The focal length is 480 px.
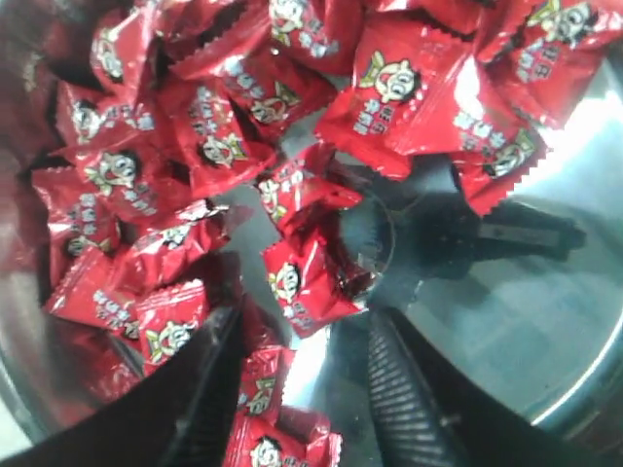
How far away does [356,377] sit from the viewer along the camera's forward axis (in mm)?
170

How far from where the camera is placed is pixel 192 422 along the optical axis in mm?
73

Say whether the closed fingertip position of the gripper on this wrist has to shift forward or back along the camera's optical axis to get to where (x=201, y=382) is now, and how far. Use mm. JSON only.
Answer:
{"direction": "back", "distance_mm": 39}

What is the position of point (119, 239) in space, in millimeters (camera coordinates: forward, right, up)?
(171, -68, -9)

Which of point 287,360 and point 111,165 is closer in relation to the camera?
point 111,165

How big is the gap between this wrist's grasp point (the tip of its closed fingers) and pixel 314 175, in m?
0.05

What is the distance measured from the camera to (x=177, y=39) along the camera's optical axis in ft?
0.45

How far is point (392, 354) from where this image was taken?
96 mm

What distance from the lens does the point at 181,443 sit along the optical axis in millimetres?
66

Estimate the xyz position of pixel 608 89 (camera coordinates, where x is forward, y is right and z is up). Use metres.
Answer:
(0.133, 0.082, 0.034)

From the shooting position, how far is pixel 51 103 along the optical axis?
0.16 metres

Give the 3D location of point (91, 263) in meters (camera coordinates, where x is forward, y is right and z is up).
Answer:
(0.165, -0.075, -0.017)

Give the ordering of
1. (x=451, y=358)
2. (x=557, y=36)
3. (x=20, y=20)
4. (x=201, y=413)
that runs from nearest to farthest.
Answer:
(x=201, y=413)
(x=557, y=36)
(x=20, y=20)
(x=451, y=358)

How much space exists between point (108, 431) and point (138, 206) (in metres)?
0.10

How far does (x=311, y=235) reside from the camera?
0.481 ft

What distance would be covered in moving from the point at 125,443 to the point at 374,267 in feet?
0.35

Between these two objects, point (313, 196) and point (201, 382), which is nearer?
point (201, 382)

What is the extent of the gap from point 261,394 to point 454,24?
12.9cm

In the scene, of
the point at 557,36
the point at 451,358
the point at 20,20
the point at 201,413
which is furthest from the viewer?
the point at 451,358

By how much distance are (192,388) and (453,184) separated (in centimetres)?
10.1

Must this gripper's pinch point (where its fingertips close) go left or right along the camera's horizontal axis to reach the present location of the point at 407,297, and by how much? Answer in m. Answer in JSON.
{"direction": "right", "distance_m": 0.033}

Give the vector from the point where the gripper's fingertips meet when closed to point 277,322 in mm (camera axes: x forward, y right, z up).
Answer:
(54, -11, -8)

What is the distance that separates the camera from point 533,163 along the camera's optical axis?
0.13 meters

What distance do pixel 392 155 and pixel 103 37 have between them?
8.8cm

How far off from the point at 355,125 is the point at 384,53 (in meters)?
0.02

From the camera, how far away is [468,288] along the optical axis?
0.15 m

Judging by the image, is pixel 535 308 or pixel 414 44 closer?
pixel 414 44
